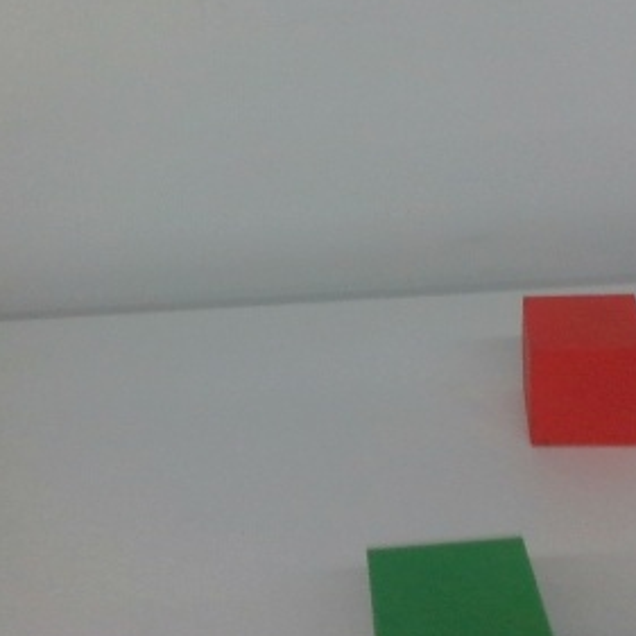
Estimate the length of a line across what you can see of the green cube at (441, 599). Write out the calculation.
Physical size: about 4.9 cm
Edge pixels: (373, 605), (537, 591)
Size in pixels = sqrt((537 - 373)^2 + (605 - 591)^2) = 165 px
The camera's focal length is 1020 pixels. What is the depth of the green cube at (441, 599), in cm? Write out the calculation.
Distance from the camera = focal length * physical size / size in pixels = 1020 * 4.9 / 165 = 30.3 cm
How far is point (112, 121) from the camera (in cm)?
59.0
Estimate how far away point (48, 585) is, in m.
0.39
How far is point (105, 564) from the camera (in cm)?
39.9
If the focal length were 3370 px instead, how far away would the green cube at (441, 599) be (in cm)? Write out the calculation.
Distance from the camera = focal length * physical size / size in pixels = 3370 * 4.9 / 165 = 100.1 cm
